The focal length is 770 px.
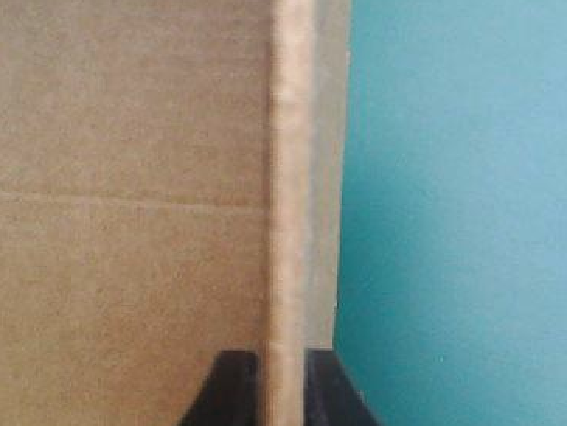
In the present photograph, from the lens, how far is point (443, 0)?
0.344 m

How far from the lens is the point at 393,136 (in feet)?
1.105

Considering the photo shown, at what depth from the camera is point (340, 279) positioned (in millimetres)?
329

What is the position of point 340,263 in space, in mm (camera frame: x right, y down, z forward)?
(25, 22, 330)

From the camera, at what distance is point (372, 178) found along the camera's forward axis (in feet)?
1.101

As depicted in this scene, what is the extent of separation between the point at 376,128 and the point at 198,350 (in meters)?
0.174

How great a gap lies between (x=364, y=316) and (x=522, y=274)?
0.066m

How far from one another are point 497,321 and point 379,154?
0.280ft

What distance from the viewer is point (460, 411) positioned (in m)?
0.309

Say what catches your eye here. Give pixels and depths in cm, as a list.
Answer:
- teal-green cover (550, 179): 31.9 cm

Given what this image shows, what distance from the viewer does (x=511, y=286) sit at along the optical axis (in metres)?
0.314

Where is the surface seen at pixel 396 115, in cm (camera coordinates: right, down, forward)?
(5.0, -4.3, 33.8)

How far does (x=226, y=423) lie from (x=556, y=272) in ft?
0.811

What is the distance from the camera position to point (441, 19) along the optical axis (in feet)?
1.123

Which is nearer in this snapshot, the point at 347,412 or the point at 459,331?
the point at 347,412

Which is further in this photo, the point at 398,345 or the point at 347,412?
the point at 398,345

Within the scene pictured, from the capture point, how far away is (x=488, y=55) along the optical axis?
0.334 m
